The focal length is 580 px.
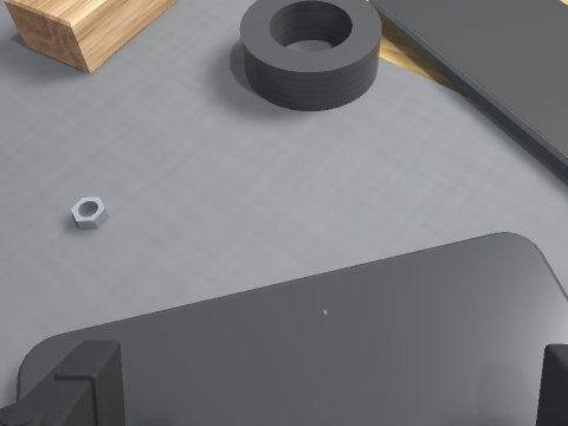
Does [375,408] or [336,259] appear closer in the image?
[375,408]

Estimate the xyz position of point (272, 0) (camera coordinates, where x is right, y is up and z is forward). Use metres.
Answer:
(-0.004, 0.085, 0.232)

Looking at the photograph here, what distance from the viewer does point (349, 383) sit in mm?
149

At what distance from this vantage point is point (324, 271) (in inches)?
7.04

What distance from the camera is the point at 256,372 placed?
6.01 inches

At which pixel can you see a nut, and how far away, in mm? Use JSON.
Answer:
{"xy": [86, 207], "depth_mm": 196}

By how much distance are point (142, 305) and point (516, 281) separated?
11.0 centimetres

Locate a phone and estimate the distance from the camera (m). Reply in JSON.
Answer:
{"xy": [349, 344], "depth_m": 0.156}

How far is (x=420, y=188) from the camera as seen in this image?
0.20m

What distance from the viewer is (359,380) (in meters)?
0.15

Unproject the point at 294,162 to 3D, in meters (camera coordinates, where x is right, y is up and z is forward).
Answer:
(0.004, 0.018, 0.206)

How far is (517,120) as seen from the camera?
0.664 ft

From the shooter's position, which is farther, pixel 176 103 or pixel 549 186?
pixel 176 103

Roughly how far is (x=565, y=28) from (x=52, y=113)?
206 millimetres

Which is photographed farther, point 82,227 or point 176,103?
point 176,103

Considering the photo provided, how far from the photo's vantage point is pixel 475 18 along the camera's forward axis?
236 mm

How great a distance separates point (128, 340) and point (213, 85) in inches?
4.42

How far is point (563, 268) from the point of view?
0.17 m
